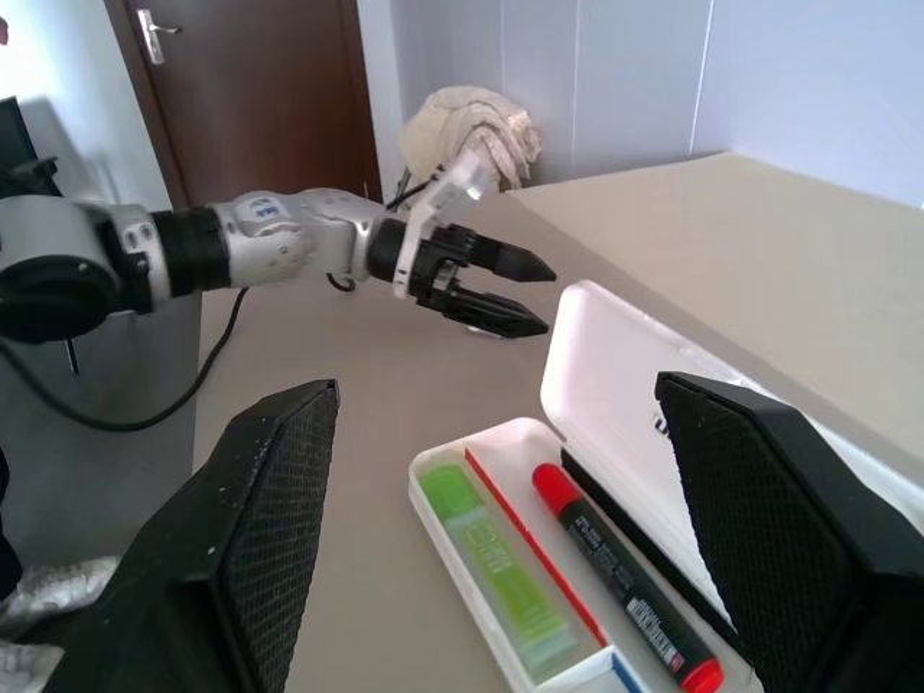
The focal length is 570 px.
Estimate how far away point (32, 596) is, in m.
1.017
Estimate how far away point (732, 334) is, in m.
0.473
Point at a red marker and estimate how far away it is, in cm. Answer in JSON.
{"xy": [695, 667], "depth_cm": 23.0}
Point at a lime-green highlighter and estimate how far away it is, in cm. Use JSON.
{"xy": [540, 634], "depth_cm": 24.4}
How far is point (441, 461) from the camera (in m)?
0.334
